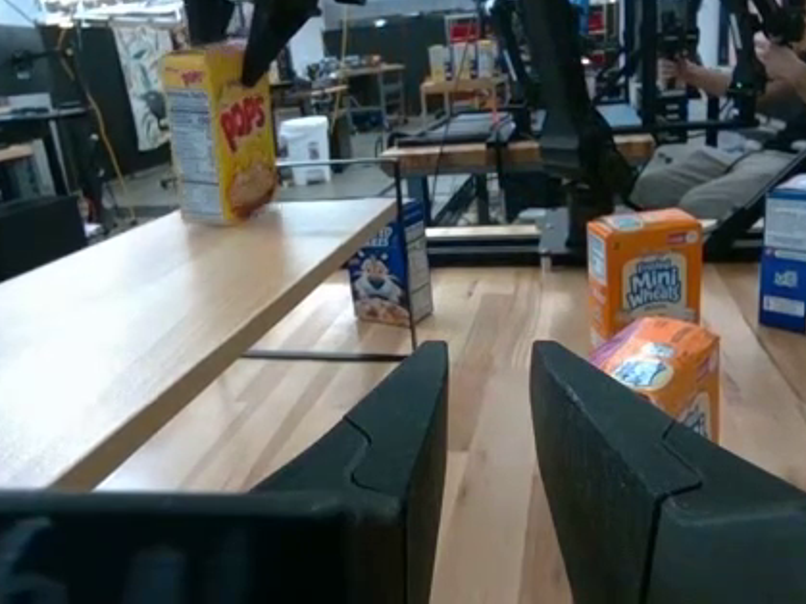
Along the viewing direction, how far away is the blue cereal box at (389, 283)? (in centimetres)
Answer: Estimated at 61.2 cm.
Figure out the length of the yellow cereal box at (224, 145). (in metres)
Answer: I'd guess 0.125 m.
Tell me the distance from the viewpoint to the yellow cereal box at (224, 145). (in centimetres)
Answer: Roughly 45.1 cm from the viewpoint.
